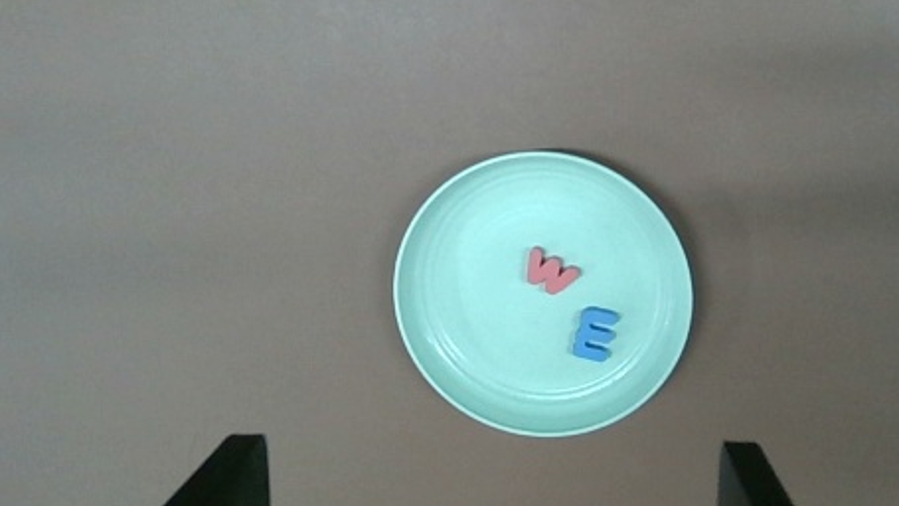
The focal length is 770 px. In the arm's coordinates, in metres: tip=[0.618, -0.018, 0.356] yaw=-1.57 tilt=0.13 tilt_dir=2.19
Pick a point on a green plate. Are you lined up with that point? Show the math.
Green plate: at (490, 335)
Where the gripper would land: (585, 196)
Gap right in the picture ≈ -0.068 m
Gap up in the picture ≈ -0.101 m
Picture right, in the arm's axes = (cos(yaw), sin(yaw)) = (cos(-1.57), sin(-1.57)) = (0.001, -1.000)
Picture up, in the arm's axes = (-sin(yaw), cos(yaw)) = (1.000, 0.001)
Move = gap right × picture right + gap up × picture up = -0.068 × (0.001, -1.000) + (-0.101) × (1.000, 0.001) = (-0.101, 0.068) m
Goal = tip + move = (0.618, -0.018) + (-0.101, 0.068) = (0.517, 0.050) m
Distance to move = √((-0.101)² + 0.068²) = 0.122 m
Lined up (within 0.02 m)? 0.122 ≥ 0.02, so no
